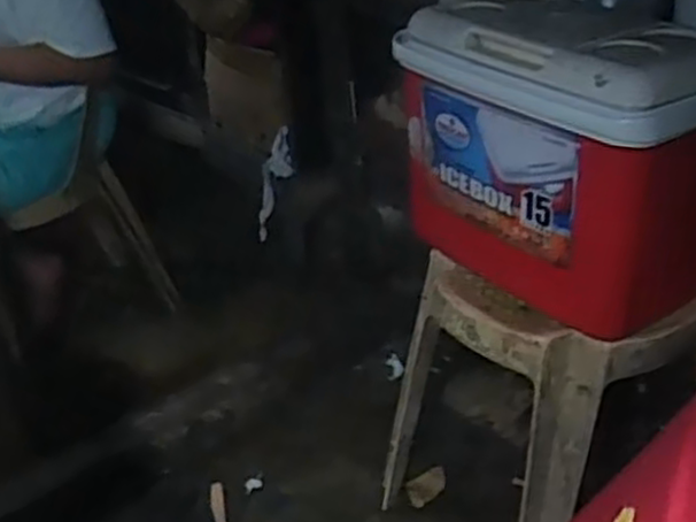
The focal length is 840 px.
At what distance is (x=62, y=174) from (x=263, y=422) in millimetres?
645

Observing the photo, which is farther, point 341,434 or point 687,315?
point 341,434

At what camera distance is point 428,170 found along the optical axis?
1082mm

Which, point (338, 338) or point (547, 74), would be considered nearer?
point (547, 74)

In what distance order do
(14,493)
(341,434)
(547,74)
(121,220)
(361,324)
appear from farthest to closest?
(121,220) > (361,324) > (341,434) > (14,493) > (547,74)

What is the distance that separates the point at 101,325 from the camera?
179.0 cm

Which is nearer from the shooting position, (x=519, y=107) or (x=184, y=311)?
(x=519, y=107)

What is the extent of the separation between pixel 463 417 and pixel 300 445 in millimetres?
283

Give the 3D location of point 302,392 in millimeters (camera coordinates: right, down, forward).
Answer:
(-79, 229, 1458)

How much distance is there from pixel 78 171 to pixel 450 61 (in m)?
0.968

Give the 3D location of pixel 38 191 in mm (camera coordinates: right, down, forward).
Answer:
(-588, -131, 1627)

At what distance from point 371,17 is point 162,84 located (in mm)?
699

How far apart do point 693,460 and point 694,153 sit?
839 millimetres

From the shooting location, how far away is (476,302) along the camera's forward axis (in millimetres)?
1045

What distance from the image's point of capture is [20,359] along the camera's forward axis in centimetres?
167.2

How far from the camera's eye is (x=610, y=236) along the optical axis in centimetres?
107.8

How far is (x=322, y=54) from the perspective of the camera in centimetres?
171.7

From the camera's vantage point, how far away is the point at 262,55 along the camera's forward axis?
5.984ft

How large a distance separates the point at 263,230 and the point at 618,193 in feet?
3.707

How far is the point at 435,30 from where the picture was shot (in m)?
0.992

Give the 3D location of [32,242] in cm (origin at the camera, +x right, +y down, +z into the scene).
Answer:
(-62.3, -3.7, 169.0)

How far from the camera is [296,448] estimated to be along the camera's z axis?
1.395 meters

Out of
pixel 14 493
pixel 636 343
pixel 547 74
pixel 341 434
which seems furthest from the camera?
pixel 341 434
